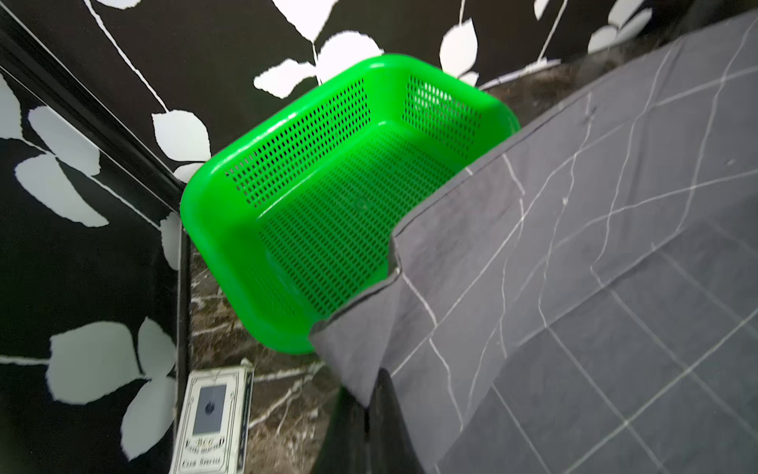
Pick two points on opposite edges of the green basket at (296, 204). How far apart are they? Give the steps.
True size: about 37.3 cm
Edges: (224, 290), (444, 73)
Apparent size = sqrt((444 - 224)^2 + (290 - 73)^2) = 309 px
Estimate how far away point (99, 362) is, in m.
0.266
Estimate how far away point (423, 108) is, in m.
0.416
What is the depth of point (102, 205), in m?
0.328
